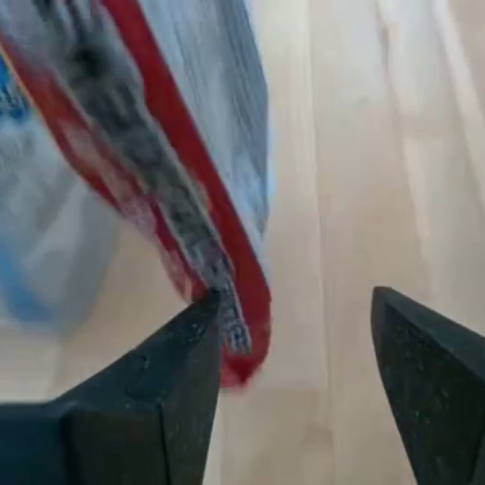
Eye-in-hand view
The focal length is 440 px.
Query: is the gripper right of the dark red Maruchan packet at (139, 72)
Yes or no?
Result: Yes.
